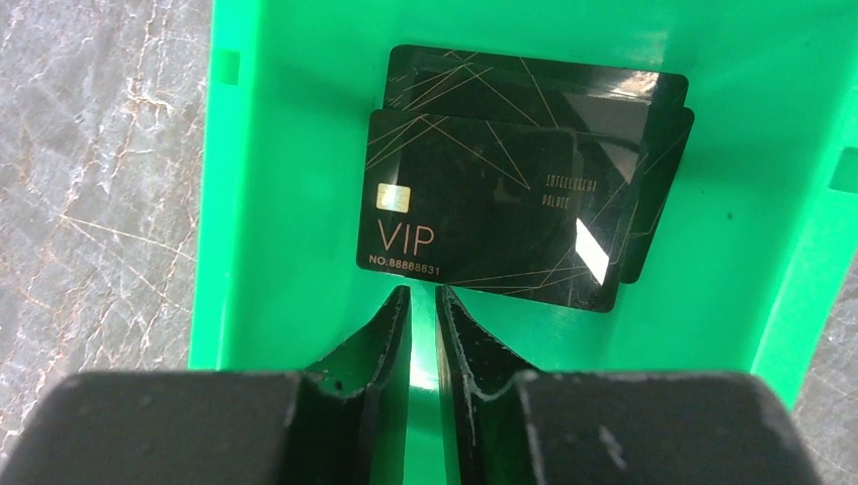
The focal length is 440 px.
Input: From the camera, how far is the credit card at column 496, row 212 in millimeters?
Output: I'd say 138mm.
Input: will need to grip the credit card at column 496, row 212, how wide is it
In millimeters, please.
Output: roughly 54mm
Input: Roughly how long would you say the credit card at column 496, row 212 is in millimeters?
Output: I'd guess 84mm.
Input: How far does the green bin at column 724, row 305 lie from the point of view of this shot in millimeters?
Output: 90mm.
